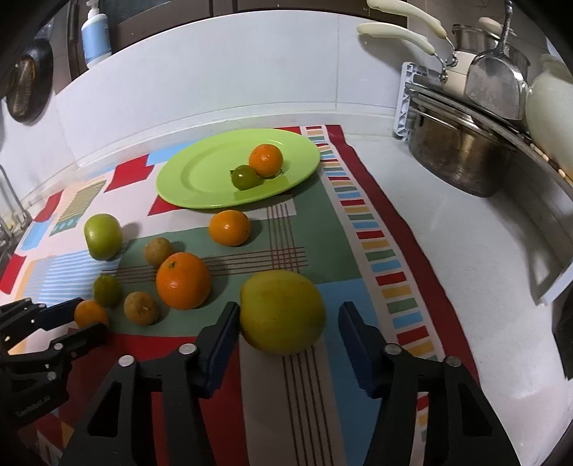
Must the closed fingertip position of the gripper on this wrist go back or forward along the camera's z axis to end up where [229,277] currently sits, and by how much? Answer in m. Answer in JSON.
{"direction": "forward", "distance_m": 0.038}

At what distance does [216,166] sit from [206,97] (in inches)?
6.11

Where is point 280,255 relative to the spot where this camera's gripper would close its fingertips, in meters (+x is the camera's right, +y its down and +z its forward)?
(-0.009, -0.029, 0.052)

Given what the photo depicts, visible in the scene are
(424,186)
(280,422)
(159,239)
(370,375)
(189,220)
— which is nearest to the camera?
(370,375)

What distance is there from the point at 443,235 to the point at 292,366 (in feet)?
0.644

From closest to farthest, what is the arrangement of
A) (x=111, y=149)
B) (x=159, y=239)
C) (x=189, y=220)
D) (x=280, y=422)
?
(x=280, y=422), (x=159, y=239), (x=189, y=220), (x=111, y=149)

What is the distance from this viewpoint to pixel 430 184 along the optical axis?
10.31 inches

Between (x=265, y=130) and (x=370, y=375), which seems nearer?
(x=370, y=375)

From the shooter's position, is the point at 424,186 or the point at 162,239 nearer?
the point at 162,239

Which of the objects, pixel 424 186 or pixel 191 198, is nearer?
pixel 191 198

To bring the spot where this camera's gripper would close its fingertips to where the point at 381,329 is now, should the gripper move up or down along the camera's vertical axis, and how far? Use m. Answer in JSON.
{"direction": "down", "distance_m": 0.021}

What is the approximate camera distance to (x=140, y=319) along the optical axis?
0.124 meters

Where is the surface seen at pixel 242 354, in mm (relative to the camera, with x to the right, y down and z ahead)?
(-30, 69, 127)

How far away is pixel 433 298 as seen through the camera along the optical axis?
14.6cm

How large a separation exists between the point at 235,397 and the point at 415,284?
0.509 feet

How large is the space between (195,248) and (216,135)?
0.241 meters

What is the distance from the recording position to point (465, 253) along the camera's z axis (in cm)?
17.6

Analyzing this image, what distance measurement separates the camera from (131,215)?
230mm

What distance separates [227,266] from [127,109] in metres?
0.387

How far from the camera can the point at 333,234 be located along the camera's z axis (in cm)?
19.5

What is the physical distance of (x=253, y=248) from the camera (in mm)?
186

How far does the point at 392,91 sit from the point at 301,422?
50.3 cm

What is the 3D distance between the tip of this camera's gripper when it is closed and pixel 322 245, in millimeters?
73

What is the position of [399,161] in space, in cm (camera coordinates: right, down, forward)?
(17.5, -13.5, 30.3)

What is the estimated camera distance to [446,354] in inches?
4.51

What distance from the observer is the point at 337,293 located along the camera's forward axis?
0.156 metres

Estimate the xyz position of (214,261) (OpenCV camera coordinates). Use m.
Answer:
(-0.063, 0.012, 0.178)
